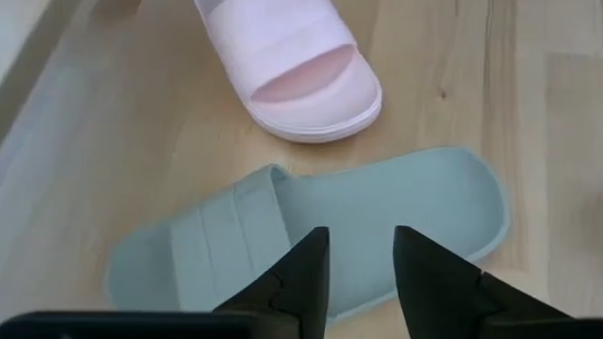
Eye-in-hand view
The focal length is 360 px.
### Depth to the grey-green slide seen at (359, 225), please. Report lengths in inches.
Roughly 9.0 inches from the viewpoint.

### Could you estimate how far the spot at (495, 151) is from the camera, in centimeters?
Looks like 25.8 centimeters.

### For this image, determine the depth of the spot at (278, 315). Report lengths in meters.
Approximately 0.055 meters.

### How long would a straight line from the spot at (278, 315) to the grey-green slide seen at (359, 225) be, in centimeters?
Roughly 17.8 centimeters.

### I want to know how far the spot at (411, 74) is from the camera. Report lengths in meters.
Around 0.294 meters.

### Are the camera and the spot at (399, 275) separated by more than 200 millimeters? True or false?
false

